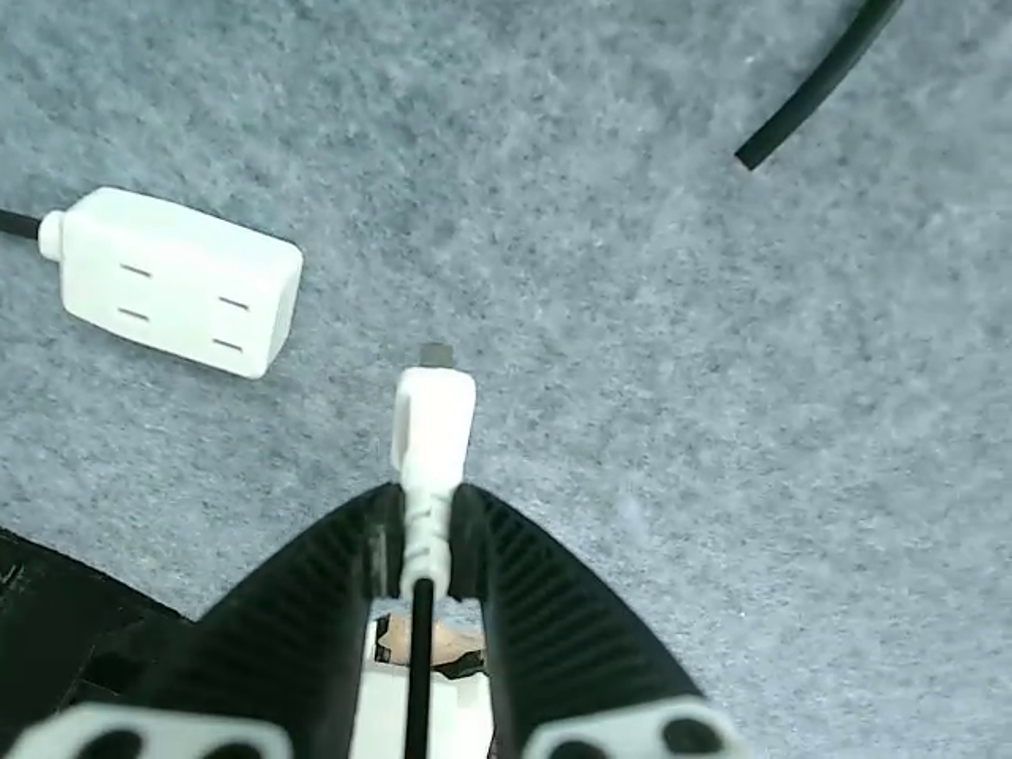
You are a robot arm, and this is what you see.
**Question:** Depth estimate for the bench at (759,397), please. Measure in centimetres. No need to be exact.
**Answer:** 20 cm

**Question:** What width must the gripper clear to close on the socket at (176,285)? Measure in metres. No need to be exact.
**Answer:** 0.03 m

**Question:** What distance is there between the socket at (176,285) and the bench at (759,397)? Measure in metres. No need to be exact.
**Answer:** 0.15 m

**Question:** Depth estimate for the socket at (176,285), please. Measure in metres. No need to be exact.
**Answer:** 0.16 m

